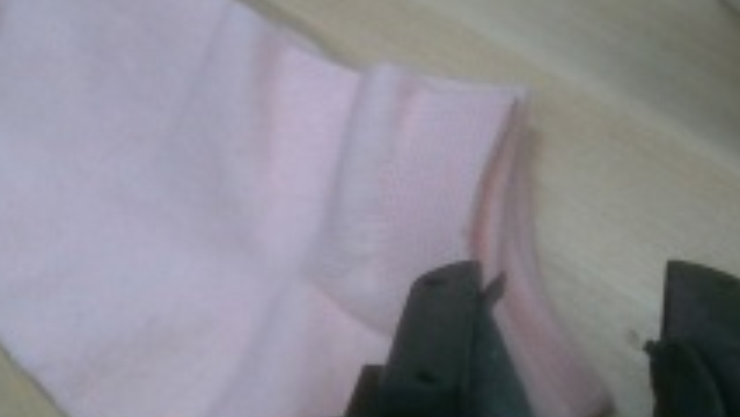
(1) What's the distance to the point at <595, 366> from the camera position?
Solution: 11.8 cm
(2) What's the z-distance of the point at <418, 352> from the camera?
Solution: 7.6 cm
(3) which is nearer, the point at <442, 185> or the point at <682, 286>
Solution: the point at <682, 286>
(4) Depth check: which is nearer the camera, the point at <508, 331> or the point at <116, 262>?
Solution: the point at <508, 331>
(5) Say the depth of the point at <331, 57>.
Solution: 16.8 cm
(6) Can you measure the point at <116, 262> to the point at <508, 331>?
Solution: 7.9 cm
(7) Find the distance between the point at <442, 185> and the point at <595, 366>.
Solution: 3.9 cm
(8) how far is it the point at <682, 286> to the point at <418, 352>
Solution: 3.4 cm
